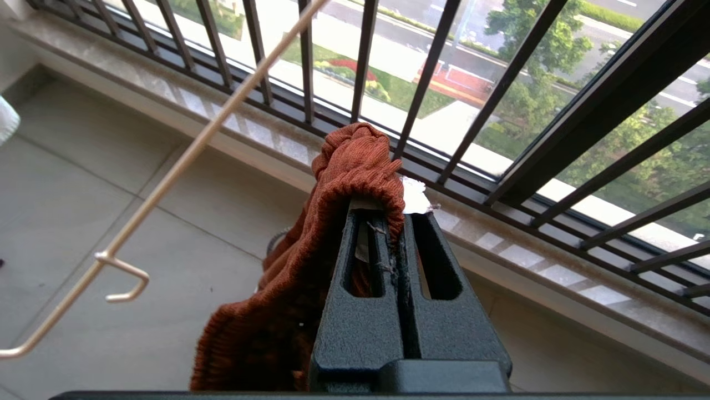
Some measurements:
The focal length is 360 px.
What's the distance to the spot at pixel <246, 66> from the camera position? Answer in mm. around 1052 mm
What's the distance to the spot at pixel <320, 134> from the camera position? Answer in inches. around 40.6 in
